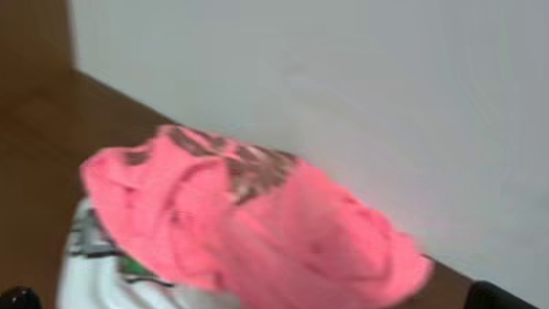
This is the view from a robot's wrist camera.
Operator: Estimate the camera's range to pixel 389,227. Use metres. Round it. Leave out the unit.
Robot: 0.55
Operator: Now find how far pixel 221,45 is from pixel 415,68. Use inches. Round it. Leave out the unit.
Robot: 9
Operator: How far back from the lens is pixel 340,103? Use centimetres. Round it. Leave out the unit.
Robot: 49
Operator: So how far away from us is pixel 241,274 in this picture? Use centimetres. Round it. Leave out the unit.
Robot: 43
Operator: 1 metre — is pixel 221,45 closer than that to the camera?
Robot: yes
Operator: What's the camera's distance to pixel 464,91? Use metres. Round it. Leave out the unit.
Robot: 0.42
